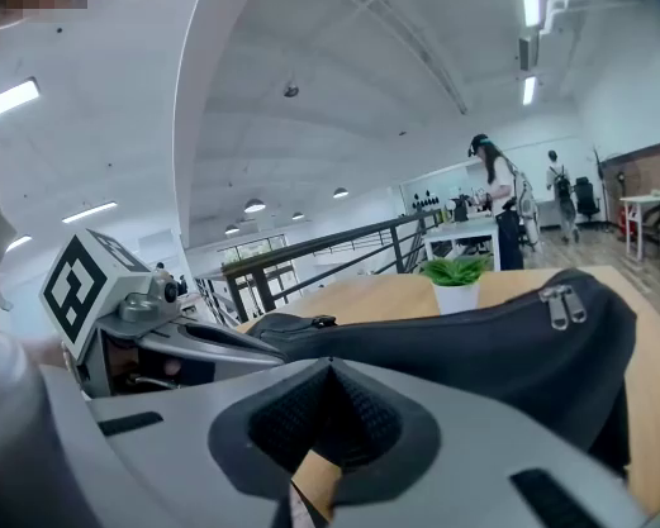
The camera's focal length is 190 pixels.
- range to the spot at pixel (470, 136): 13 ft
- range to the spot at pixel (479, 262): 1 ft
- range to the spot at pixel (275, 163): 16 ft
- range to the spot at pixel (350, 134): 15 ft
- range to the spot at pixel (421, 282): 2 ft
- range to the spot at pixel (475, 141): 5 ft
